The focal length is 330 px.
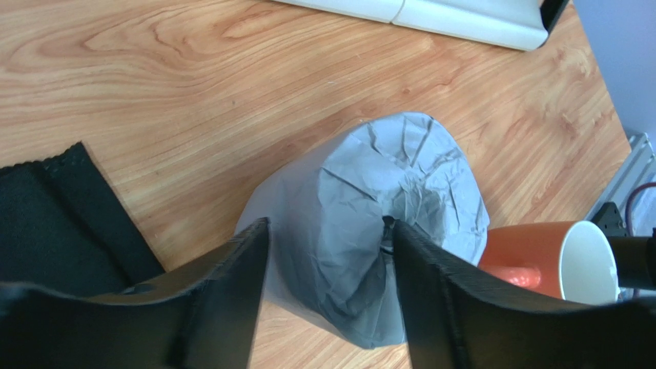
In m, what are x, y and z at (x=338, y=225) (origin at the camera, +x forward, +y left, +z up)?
(0.128, -0.002, -0.015)

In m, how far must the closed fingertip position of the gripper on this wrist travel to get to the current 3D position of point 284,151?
0.114

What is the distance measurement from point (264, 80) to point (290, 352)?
0.196 meters

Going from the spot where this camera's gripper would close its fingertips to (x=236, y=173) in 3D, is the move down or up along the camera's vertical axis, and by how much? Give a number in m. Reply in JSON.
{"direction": "up", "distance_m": 0.028}

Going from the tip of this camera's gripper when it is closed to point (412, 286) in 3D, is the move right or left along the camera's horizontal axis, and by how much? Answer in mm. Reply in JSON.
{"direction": "right", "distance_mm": 28}

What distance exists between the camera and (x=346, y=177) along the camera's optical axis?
13.3cm

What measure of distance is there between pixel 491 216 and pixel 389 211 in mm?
257

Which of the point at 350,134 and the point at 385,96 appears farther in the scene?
the point at 385,96

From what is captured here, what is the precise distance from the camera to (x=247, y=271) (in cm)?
10.7

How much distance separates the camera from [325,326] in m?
0.137

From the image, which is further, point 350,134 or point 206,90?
point 206,90

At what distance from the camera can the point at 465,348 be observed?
70 mm

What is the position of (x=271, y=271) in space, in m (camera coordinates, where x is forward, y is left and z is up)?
(0.154, 0.028, -0.039)

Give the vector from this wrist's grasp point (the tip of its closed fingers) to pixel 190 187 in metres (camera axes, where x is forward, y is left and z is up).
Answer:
(0.064, 0.090, 0.019)

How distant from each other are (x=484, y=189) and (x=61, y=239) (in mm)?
350

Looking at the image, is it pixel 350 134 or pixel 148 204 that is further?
pixel 148 204

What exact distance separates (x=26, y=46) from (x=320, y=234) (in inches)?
7.77

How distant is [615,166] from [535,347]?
614 mm

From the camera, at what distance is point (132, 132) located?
0.201 meters

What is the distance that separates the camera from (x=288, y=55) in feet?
0.851

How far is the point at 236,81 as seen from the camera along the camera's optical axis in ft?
0.775

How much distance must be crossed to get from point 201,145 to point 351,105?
127mm

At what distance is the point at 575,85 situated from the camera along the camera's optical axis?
482 mm

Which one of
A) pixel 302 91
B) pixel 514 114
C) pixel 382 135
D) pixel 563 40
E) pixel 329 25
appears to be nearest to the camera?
pixel 382 135

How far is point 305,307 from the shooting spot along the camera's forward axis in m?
0.134

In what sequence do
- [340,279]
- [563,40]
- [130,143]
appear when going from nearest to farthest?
[340,279] → [130,143] → [563,40]

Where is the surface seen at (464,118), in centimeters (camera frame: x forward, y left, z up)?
(35.1, -13.9, 7.3)
